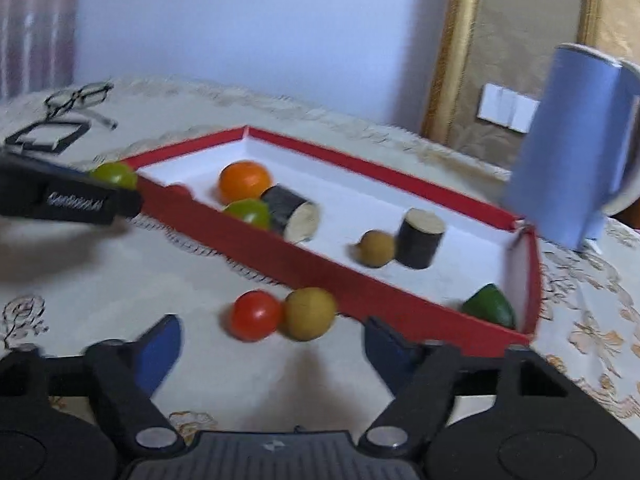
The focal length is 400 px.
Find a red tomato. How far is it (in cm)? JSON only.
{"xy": [256, 315], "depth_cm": 18.8}
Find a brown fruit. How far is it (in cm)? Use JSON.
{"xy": [310, 313], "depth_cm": 19.4}
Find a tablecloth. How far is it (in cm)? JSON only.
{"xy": [130, 277], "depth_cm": 22.8}
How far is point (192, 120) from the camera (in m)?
0.561
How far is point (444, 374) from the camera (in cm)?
7.5
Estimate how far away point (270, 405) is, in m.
0.163
